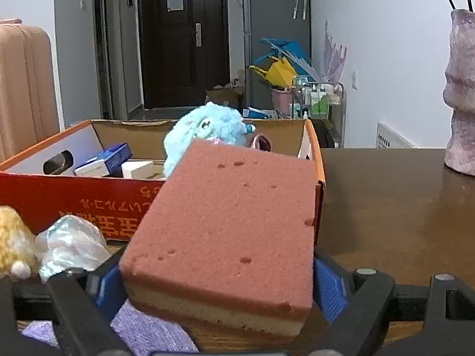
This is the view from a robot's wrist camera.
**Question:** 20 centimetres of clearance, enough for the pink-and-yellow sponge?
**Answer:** yes

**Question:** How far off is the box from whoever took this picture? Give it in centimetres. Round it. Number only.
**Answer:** 31

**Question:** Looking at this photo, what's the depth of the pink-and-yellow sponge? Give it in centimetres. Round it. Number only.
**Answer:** 13

